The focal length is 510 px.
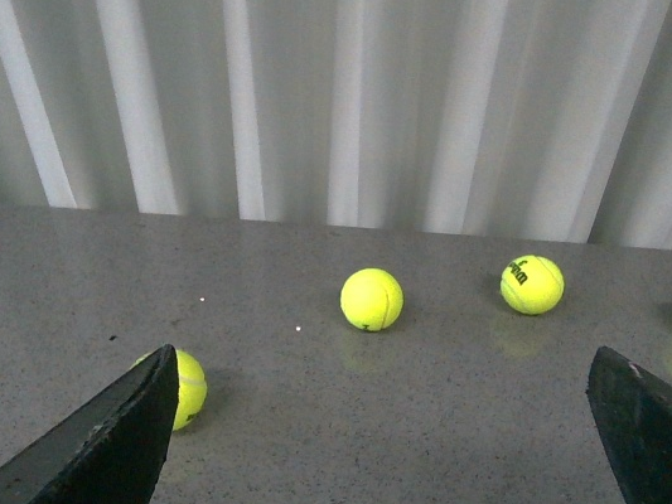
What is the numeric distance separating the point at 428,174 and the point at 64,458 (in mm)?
685

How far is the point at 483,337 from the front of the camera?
0.552 meters

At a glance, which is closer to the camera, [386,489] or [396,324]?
[386,489]

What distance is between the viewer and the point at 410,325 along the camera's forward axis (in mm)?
562

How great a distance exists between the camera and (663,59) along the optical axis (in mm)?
631

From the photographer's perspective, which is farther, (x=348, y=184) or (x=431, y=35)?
(x=348, y=184)

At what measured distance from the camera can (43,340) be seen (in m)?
0.505

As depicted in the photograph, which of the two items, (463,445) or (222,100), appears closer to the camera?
(463,445)

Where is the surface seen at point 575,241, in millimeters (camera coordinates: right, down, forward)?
(360, -16, 754)

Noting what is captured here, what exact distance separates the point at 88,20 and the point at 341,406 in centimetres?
57.4

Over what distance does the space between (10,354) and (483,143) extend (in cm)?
60.6

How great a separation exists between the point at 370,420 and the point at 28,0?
0.639 m

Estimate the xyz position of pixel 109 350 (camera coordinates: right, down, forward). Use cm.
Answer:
(-22.6, 9.9, 49.7)

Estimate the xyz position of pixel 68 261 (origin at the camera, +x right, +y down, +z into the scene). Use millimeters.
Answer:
(-341, 12, 637)

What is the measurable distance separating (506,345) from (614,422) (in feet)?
1.556

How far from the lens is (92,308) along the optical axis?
55.7 centimetres

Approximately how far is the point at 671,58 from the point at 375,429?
23.08 inches

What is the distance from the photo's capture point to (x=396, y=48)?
63.2 centimetres

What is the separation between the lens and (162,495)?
1.203ft

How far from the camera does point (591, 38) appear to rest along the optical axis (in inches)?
24.20

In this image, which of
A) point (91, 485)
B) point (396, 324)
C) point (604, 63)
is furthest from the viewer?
point (604, 63)

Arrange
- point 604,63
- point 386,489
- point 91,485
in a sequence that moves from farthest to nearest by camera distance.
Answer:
point 604,63, point 386,489, point 91,485

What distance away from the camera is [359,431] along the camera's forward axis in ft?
1.410
